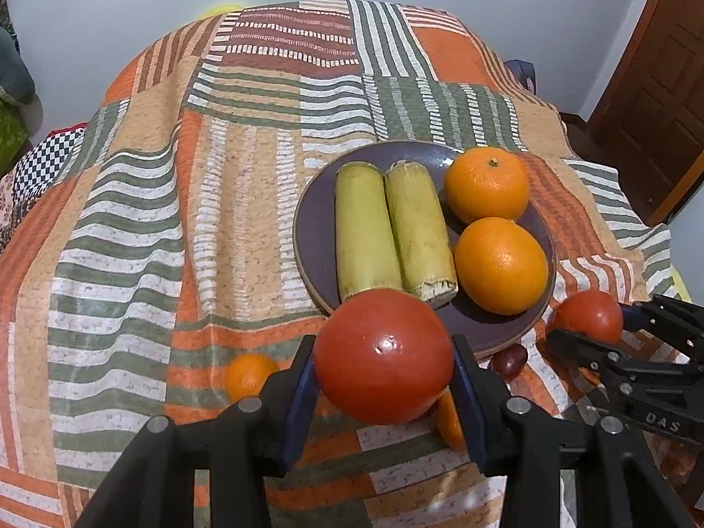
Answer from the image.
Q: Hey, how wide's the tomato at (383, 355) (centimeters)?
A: ~4.4 centimeters
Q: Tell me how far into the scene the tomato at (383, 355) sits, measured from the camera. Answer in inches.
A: ~3.5 inches
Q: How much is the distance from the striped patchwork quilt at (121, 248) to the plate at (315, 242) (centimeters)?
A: ~16.0 centimeters
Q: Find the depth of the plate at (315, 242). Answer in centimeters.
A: ~20.9 centimeters
